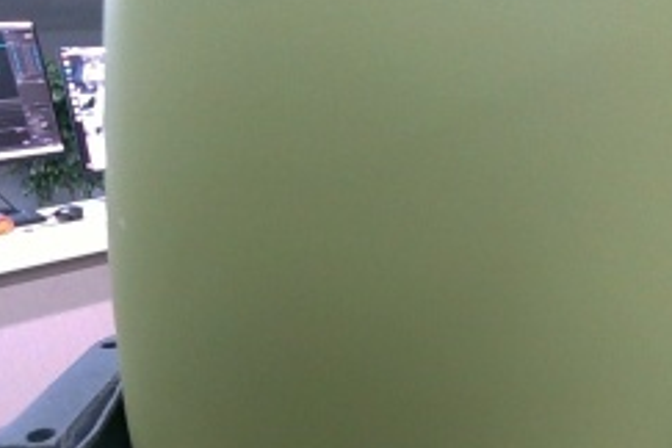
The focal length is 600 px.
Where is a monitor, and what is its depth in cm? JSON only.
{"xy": [81, 59], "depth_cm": 160.1}
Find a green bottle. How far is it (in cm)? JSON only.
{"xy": [421, 159], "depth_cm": 4.4}
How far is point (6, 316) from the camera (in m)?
1.328
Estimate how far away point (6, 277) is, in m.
1.306
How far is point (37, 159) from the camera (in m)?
1.661
